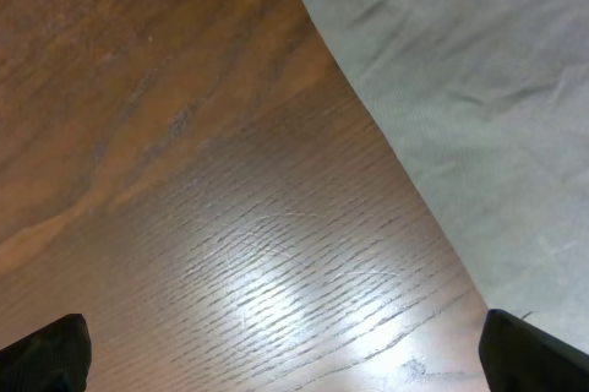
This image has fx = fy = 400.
The cloth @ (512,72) — how much sideways and how much up or down to line up? I need it in inches. -> right by 4.4 inches, then up by 1.9 inches
Estimate the camera's range to the cloth. I need it in inches. -> about 7.6 inches
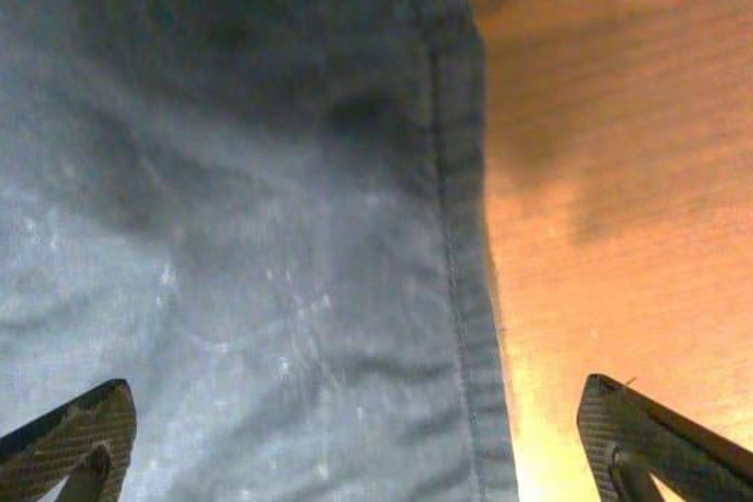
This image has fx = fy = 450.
The cloth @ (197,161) — how much sideways and how much up or down to line up? I need it in inches. -> left by 1.5 inches, then up by 1.7 inches
Estimate the camera's range to the cloth. I need it in inches. -> about 4.4 inches
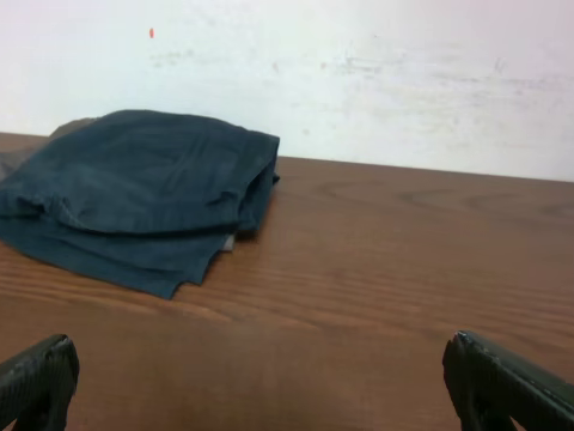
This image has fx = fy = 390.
Estimate the camera's range to the cloth @ (124,202). I need it in inches. -> about 14.3 inches
